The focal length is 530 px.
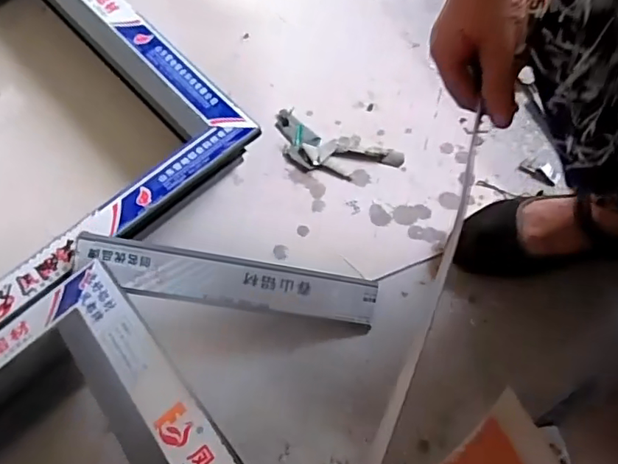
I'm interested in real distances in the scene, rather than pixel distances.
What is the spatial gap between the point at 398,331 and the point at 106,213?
0.340 metres

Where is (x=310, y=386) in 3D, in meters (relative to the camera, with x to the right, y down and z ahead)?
(0.002, 0.164, 0.556)

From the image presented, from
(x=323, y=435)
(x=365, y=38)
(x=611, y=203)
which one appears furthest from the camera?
(x=365, y=38)

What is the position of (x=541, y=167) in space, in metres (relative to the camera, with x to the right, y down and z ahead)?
(0.286, -0.079, 0.647)

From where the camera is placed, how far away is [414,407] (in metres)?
0.538

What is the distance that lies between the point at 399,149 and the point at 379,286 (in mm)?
190

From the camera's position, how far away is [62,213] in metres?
0.736

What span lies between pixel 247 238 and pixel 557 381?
38.2cm

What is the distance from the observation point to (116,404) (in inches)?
17.02

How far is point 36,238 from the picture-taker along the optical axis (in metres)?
0.742

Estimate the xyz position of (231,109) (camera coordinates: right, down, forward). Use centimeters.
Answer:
(-8.9, -14.1, 63.2)

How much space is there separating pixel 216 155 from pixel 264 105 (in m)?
0.157

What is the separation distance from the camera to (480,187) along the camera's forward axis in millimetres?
645

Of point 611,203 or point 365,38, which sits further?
point 365,38

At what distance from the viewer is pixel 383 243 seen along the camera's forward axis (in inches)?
24.68

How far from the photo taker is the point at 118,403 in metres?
0.431

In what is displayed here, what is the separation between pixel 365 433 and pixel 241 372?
0.471 ft

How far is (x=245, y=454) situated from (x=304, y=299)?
0.549 ft

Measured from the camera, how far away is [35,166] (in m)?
0.753

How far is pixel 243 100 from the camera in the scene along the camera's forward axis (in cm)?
73.2

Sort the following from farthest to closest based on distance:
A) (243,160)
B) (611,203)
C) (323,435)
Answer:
(243,160) → (323,435) → (611,203)

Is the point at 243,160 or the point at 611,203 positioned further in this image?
the point at 243,160

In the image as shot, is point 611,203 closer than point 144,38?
Yes
